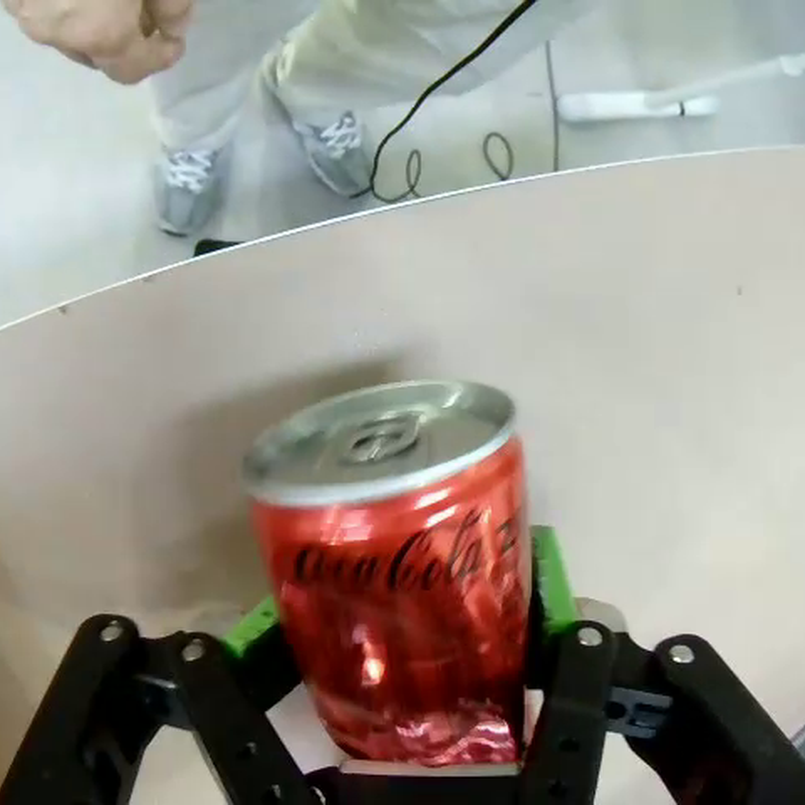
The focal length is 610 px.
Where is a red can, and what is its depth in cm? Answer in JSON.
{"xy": [389, 487], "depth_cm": 9.2}
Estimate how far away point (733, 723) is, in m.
0.07
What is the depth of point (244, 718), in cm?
8.2
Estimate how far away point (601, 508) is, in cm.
18.0
